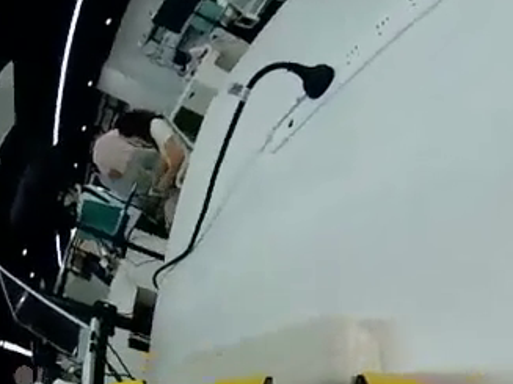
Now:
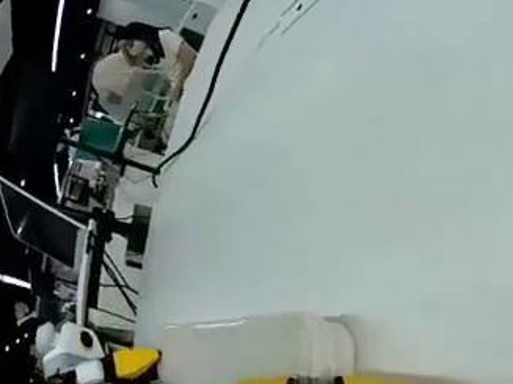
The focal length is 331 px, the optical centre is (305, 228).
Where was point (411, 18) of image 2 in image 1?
[411, 168]
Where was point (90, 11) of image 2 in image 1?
[91, 83]
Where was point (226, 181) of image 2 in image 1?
[225, 316]
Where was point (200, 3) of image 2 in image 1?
[196, 82]
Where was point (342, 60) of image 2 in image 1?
[337, 211]
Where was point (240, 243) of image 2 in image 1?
hidden
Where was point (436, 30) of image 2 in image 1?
[439, 192]
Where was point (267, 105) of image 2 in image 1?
[262, 243]
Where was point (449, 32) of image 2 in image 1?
[453, 196]
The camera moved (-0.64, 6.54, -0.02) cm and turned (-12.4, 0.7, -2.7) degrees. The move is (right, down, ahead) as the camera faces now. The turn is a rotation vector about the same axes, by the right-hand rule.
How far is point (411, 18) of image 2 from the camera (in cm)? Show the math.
Same point in image 1: (411, 168)
Lens distortion: too large to triangulate
Depth ≈ 17.5 cm
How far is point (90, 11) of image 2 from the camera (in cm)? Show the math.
Same point in image 1: (91, 83)
Lens distortion: too large to triangulate
Depth ≈ 333.2 cm
